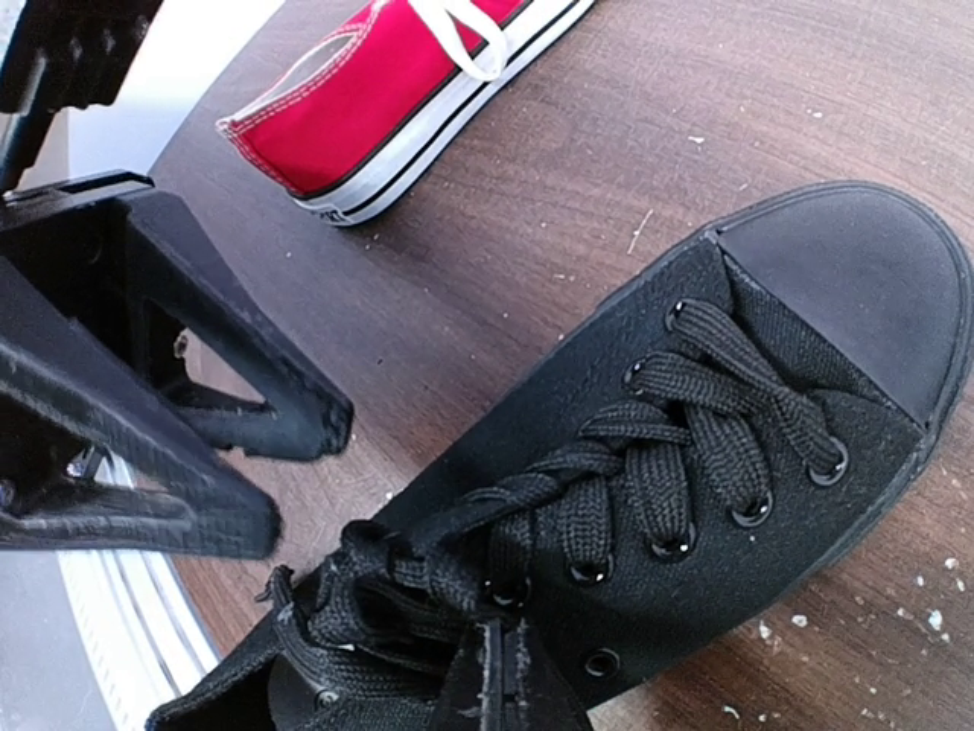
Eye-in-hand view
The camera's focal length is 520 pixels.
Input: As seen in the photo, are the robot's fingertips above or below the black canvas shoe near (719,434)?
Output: Below
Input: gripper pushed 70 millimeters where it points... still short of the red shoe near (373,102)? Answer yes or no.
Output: Yes
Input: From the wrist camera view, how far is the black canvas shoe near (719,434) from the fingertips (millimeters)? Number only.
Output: 57
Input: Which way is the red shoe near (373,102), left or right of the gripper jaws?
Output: left
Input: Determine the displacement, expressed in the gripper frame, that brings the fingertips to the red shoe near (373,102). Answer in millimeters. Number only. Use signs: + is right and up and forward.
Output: (-51, 108, 149)
